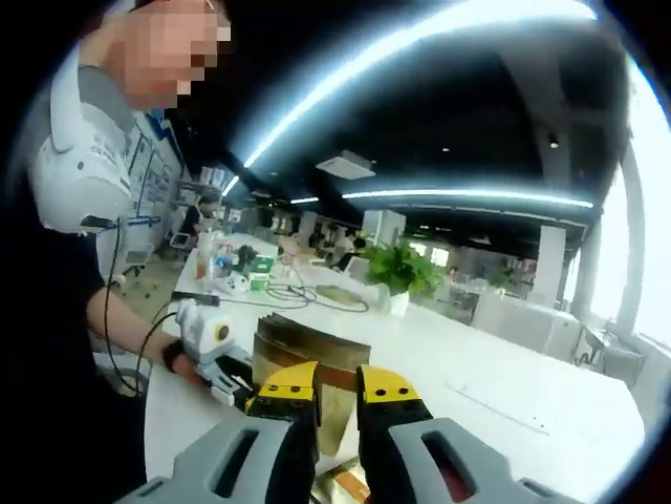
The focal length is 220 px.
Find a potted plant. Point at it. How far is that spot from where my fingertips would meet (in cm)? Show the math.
Where the fingertips would meet: at (364, 350), depth ≈ 12.8 cm
Potted plant: at (402, 273), depth ≈ 86.7 cm
Ahead = object depth - fingertip depth = 86.7 - 12.8 = 73.9 cm
Right of the fingertips ≈ 21.1 cm
Down from the fingertips ≈ 0.1 cm
Distance = √(ahead² + right² + down²) = √(73.9² + 21.1² + 0.1²) = 76.9 cm
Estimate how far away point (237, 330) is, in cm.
49.0
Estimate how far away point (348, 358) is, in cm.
19.7
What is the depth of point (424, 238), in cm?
596.1
